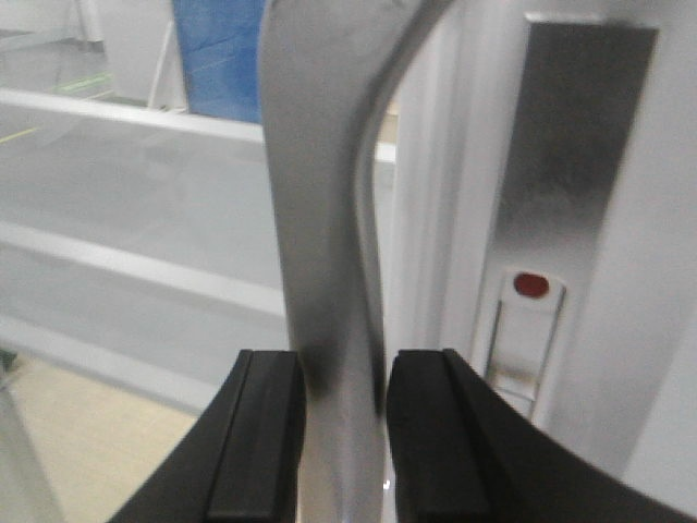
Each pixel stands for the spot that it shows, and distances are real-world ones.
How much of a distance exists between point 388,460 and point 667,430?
16.5cm

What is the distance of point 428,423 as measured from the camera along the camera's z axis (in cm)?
8.5

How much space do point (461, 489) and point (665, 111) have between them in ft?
0.490

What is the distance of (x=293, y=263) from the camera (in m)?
0.103

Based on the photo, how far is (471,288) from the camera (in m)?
0.230

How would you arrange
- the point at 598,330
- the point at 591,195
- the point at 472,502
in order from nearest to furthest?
1. the point at 472,502
2. the point at 591,195
3. the point at 598,330

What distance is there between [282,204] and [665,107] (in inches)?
5.33

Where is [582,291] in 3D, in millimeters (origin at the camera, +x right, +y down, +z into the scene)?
(91, 19, 212)

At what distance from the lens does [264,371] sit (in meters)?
0.099

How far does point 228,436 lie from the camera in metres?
0.082

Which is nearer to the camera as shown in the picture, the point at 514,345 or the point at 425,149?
the point at 425,149

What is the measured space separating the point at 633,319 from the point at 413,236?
90 mm

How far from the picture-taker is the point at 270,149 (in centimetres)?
9.3

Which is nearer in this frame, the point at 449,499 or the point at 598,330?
the point at 449,499

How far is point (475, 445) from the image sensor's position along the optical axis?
3.05 inches

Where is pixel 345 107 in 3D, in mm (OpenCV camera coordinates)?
(0, -21, 85)

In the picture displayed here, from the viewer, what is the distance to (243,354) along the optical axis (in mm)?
105

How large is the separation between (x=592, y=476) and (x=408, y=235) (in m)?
0.161

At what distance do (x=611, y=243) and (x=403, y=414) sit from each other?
0.462 feet

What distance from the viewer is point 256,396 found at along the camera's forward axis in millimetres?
92

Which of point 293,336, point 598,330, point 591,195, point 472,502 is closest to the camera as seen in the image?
point 472,502

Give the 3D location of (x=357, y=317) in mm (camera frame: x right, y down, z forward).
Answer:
(2, 14, 104)

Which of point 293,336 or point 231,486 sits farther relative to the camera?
point 293,336
